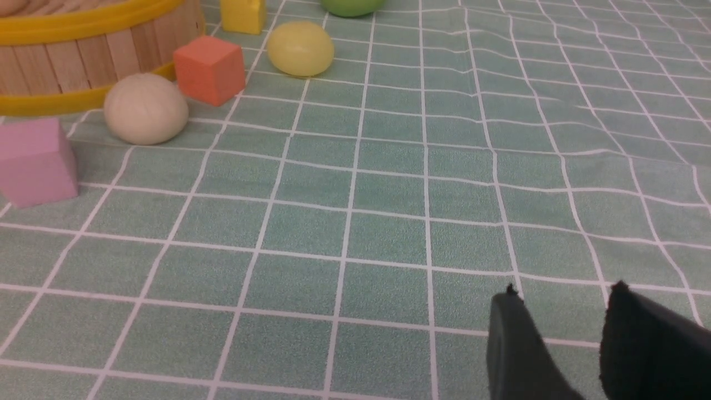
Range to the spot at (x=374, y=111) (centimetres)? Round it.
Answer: 39 cm
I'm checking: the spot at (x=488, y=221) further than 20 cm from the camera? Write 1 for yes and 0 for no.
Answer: 1
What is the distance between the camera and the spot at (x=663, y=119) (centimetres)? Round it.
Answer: 37 cm
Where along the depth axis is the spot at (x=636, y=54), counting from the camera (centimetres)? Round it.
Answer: 45 cm
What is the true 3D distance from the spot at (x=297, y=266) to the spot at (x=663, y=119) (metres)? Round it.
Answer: 0.29 m
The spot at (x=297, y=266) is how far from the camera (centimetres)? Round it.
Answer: 26 cm
